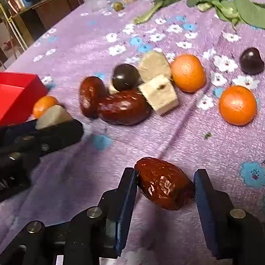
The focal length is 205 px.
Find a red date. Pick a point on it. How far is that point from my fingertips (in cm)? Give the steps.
Where the fingertips would meet: at (164, 177), depth: about 12.9 cm
Red date: at (164, 184), depth: about 11.1 cm
Forward = object depth - fingertip depth = 11.1 - 12.9 = -1.8 cm
Right of the fingertips: about -0.1 cm
Down from the fingertips: about -0.1 cm
Distance = sqrt(forward^2 + right^2 + down^2) = sqrt((-1.8)^2 + (-0.1)^2 + (-0.1)^2) = 1.8 cm
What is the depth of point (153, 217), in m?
0.13
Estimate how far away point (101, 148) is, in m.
0.18
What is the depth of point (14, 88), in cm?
28.9
